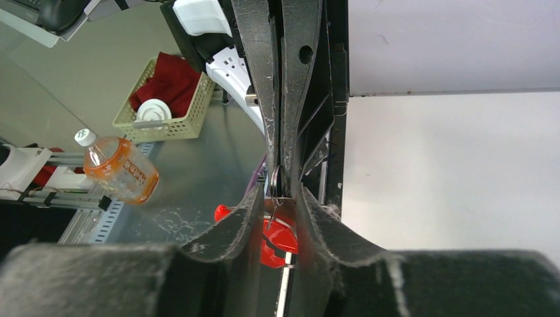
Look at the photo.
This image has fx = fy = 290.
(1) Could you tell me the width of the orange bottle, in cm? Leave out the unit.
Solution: 9.9
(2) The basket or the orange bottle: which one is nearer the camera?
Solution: orange bottle
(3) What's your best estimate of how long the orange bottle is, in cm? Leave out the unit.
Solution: 19.3
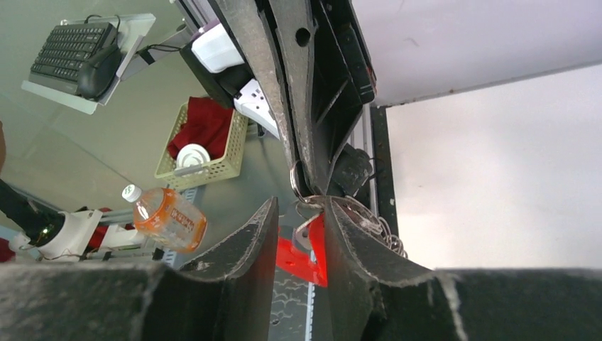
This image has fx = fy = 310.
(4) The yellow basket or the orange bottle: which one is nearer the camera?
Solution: orange bottle
